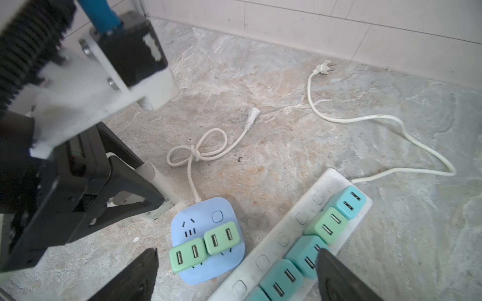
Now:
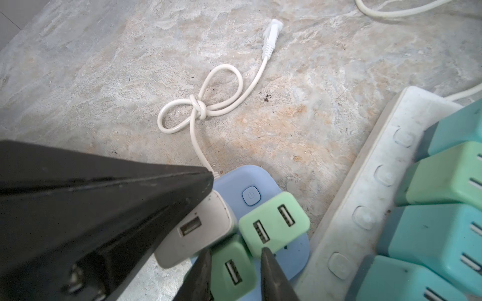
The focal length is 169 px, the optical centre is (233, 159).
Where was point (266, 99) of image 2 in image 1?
[238, 160]
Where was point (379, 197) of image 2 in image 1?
[295, 229]
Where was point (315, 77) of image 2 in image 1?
[271, 147]
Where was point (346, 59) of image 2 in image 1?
[292, 137]
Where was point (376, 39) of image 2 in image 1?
[311, 125]
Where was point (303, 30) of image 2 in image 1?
[266, 114]
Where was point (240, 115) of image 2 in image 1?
[220, 170]
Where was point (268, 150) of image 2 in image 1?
[237, 196]
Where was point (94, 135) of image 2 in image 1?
hidden
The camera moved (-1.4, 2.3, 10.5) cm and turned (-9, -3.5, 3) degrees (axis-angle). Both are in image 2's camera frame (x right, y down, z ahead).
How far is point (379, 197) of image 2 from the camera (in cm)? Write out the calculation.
In image 1: (295, 229)
Lens distortion: small, but non-square pixels can throw off triangulation
Depth: about 14.2 cm
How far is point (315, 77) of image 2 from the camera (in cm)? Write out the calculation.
In image 1: (271, 147)
Lens distortion: small, but non-square pixels can throw off triangulation
Depth: about 22.6 cm
